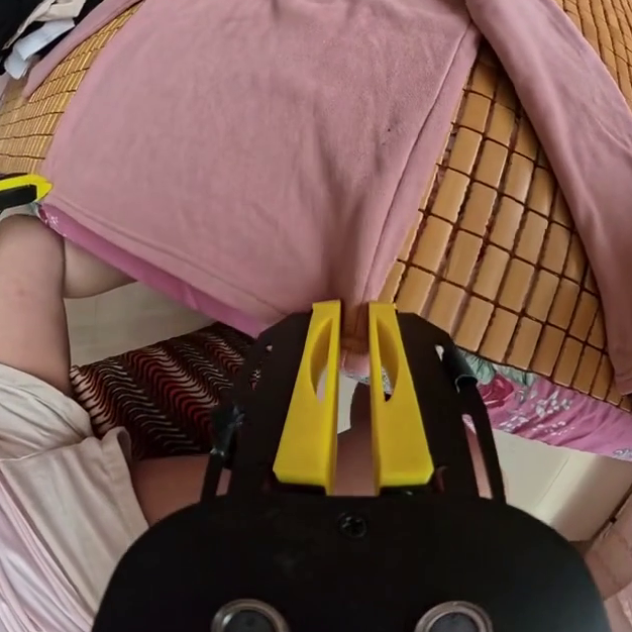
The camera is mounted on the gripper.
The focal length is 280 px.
[request] distance from camera to the surface at (416,245)? (in metres) Digits only.
[reply] 0.184
[request] Camera-to-surface at (590,159) range? (in metres) Digits only.
[reply] 0.135
[request] what is distance of the surface at (376,72) to the camera
(in metres) Digits only.
[reply] 0.162
[request] Estimate how far from the lens the surface at (162,405) is. (in metres) Digits only.
[reply] 0.371
